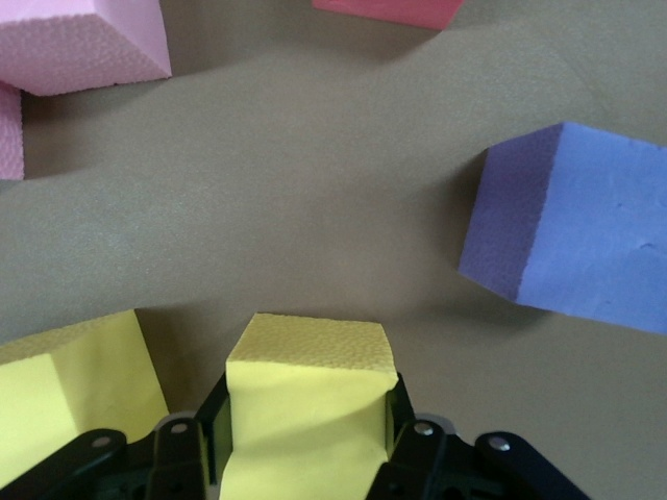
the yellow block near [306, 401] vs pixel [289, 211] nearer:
The yellow block near [306, 401].
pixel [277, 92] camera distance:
0.180 metres.
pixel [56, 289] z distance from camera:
0.189 metres.
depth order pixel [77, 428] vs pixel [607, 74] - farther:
Pixel [607, 74].
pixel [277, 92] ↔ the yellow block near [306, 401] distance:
0.131 metres.
